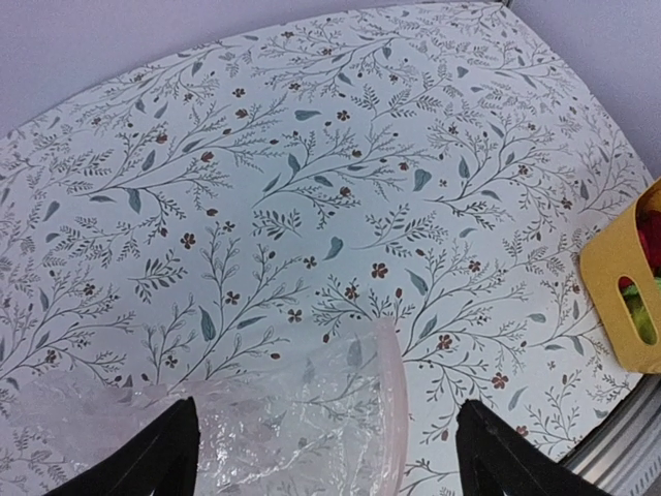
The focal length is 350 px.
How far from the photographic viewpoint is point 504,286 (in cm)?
34.3

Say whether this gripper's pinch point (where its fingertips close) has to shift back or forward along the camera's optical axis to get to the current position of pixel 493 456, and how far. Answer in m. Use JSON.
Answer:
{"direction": "back", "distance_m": 0.022}

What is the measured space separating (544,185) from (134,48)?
0.62 meters

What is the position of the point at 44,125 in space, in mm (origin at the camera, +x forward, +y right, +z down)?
(404, -438, -183)

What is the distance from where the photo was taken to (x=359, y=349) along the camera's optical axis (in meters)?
0.31

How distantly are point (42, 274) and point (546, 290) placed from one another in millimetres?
584

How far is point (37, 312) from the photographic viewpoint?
30.4cm

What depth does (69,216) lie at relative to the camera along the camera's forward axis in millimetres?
350

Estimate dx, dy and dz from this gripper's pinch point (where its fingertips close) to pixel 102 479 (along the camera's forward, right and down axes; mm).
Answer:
(-43, -46, -3)

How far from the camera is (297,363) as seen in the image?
307 mm

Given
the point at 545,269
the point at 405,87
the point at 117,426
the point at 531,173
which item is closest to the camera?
the point at 117,426

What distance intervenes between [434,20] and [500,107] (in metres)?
0.22

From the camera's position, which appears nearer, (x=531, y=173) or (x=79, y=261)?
(x=79, y=261)

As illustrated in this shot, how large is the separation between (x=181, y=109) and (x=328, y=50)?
0.23 metres

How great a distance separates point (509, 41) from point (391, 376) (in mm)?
604

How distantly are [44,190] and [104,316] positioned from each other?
213 millimetres

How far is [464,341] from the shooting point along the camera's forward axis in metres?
0.32

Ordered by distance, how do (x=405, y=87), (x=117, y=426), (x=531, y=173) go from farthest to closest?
(x=405, y=87)
(x=531, y=173)
(x=117, y=426)

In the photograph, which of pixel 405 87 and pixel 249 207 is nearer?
pixel 249 207

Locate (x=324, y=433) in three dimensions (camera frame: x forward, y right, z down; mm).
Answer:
(284, -2, 170)

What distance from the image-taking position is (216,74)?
0.44 metres

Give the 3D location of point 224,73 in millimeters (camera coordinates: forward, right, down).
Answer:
(440, -143, -237)

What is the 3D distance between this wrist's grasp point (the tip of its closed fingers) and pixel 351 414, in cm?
22.4

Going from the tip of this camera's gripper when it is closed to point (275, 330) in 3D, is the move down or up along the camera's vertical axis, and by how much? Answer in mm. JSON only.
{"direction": "down", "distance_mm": 28}

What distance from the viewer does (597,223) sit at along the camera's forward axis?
0.38 metres

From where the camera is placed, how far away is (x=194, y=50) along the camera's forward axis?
46.1cm

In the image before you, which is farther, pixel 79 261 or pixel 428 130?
pixel 428 130
